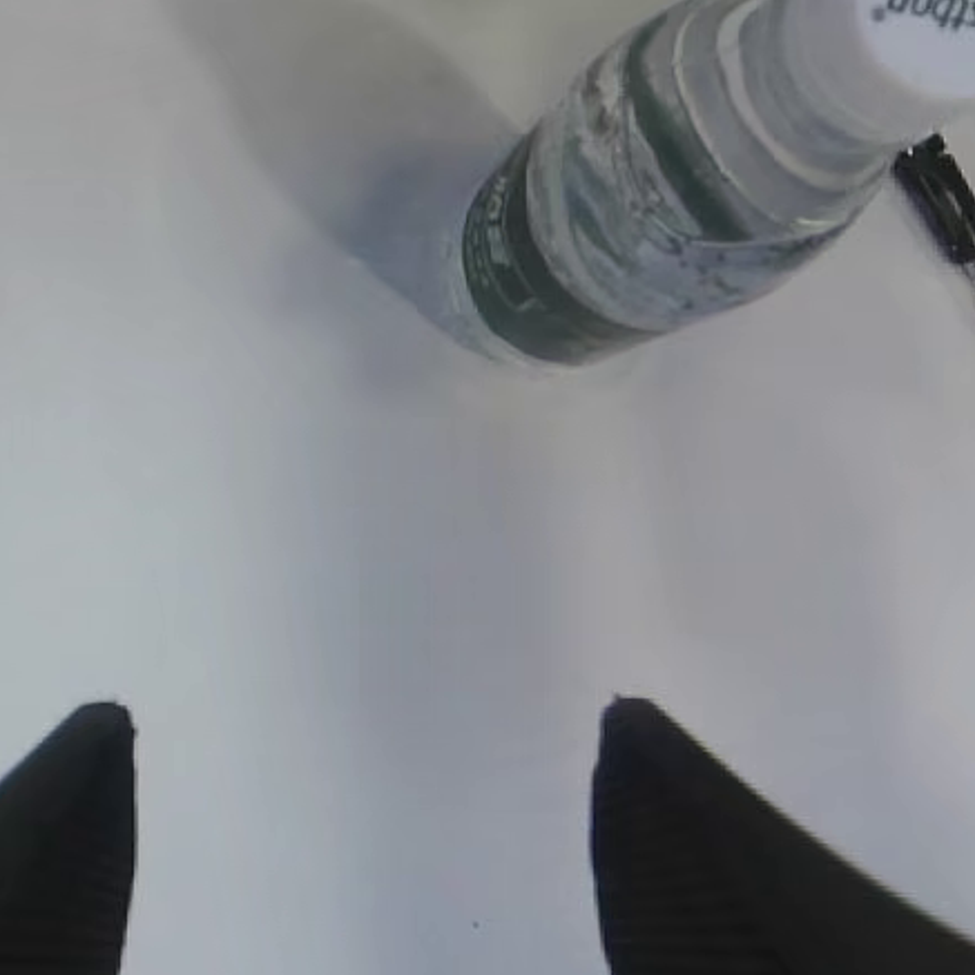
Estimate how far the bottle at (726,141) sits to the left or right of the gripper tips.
5.9 centimetres right
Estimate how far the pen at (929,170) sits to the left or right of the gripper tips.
17.3 centimetres right
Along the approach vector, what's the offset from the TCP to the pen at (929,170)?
24.9 centimetres
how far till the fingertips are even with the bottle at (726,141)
8.9 centimetres
